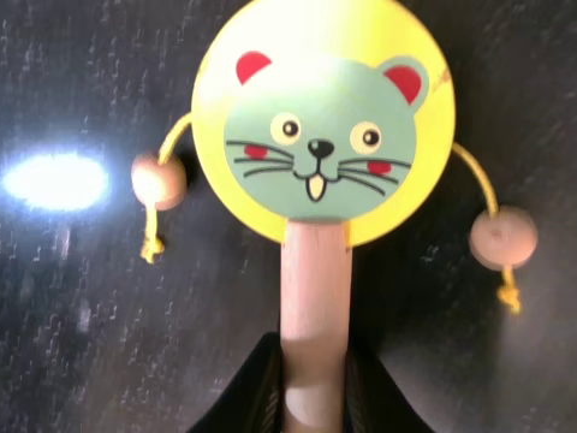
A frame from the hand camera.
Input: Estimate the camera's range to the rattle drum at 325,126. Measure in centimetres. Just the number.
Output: 7.0
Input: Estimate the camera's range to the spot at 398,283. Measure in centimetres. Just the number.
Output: 8.9
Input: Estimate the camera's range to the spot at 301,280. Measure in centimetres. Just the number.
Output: 7.6
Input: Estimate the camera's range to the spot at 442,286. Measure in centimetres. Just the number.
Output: 8.6
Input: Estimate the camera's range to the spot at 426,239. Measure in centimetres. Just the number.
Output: 8.5
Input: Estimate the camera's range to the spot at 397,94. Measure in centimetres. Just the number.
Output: 6.6
